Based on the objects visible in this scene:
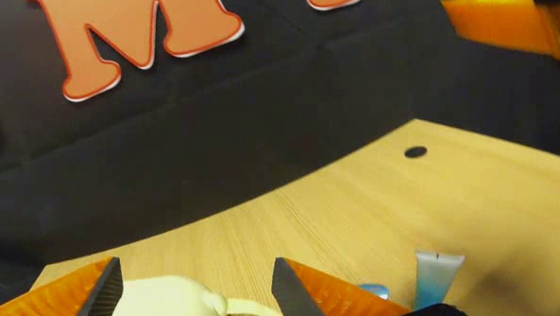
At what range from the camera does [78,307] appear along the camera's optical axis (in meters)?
0.08

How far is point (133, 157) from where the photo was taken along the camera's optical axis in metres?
0.58

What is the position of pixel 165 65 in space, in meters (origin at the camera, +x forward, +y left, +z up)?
(0.526, 0.215, 0.203)

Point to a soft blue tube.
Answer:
(436, 278)

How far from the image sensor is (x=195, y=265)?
56.1 cm

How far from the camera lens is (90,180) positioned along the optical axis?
0.56 m

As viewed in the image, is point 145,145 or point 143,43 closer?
point 143,43

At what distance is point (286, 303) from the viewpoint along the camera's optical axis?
4.97 inches

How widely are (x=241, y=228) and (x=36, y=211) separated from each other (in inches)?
19.42

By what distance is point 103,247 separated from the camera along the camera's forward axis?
645mm

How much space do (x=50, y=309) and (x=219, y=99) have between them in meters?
0.56

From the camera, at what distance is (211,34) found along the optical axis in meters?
0.53

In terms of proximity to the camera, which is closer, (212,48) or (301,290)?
(301,290)

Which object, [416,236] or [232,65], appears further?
[232,65]

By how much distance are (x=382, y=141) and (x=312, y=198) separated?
0.29m

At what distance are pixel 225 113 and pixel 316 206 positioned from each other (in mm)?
297

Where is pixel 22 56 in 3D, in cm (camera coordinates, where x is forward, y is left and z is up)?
(39.7, 49.1, 22.4)

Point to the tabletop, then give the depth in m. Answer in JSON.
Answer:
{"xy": [442, 202], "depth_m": 0.498}

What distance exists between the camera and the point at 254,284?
471 millimetres
